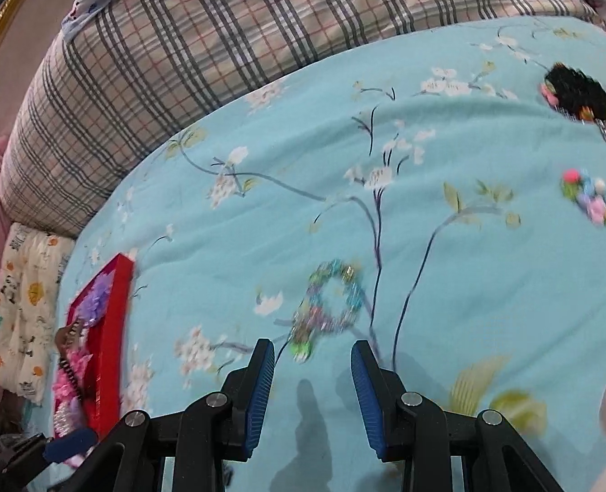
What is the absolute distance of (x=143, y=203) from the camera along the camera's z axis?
1.214 ft

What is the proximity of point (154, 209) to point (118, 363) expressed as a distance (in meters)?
0.210

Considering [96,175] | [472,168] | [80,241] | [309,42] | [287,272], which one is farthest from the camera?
[80,241]

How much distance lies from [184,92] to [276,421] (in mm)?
431

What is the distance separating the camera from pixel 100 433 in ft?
0.580

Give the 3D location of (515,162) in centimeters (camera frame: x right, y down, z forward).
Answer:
(13.3, -5.7, 13.3)

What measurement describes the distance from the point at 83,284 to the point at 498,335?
1.945ft

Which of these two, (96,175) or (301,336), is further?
(96,175)

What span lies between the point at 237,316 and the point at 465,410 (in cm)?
17.4

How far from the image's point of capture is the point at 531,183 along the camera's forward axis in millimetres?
121

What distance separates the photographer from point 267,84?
1.173 ft

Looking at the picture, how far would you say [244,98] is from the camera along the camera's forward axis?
1.151ft

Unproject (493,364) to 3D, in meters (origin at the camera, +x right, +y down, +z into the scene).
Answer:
(0.083, 0.049, 0.091)

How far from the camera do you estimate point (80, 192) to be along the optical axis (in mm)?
453

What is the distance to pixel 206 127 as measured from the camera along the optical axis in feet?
1.168

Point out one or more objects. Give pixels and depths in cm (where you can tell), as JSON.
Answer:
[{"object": "sparkly beaded bracelet", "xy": [329, 302]}, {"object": "plaid pillow", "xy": [212, 56], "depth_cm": 31.9}, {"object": "blue floral bedspread", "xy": [257, 217], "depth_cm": 25.7}, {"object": "black hair clip", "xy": [579, 91]}, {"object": "red jewelry box", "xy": [105, 326], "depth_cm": 26.2}]

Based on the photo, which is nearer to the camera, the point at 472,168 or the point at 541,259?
the point at 541,259

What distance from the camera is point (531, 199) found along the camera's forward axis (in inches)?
4.63
